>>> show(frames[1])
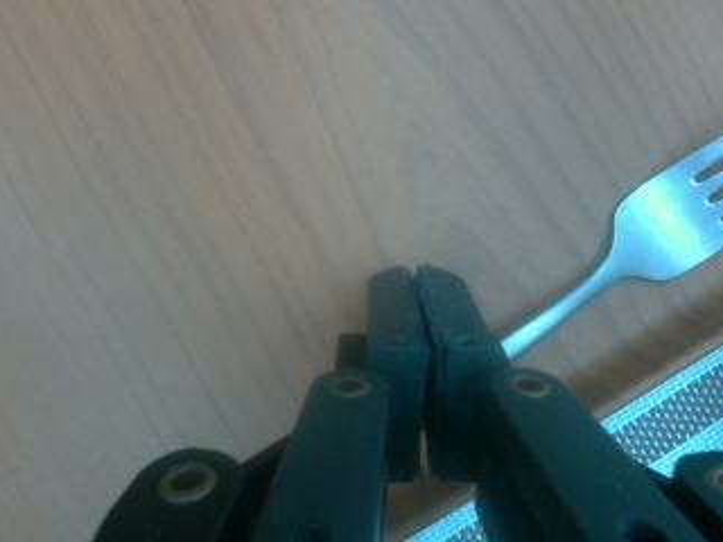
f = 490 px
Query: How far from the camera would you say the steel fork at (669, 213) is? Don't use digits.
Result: twelve centimetres
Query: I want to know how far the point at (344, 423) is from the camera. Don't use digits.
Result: six centimetres
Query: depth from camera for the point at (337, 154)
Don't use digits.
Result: twelve centimetres
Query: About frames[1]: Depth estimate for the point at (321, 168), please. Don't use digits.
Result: twelve centimetres
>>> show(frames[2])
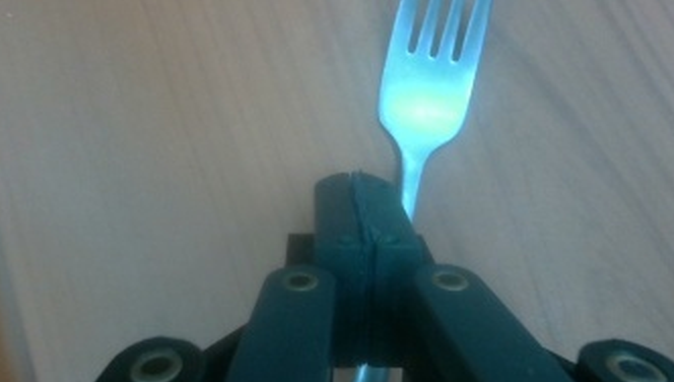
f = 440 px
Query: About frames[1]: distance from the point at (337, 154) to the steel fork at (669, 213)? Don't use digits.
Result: nine centimetres
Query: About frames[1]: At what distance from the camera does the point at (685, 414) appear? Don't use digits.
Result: twelve centimetres
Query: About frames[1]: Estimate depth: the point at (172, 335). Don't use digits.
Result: twelve centimetres
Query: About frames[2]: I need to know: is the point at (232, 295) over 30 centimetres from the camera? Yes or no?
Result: no
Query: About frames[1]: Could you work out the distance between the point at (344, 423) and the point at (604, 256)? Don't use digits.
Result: nine centimetres
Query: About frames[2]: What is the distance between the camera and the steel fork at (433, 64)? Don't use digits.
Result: twelve centimetres
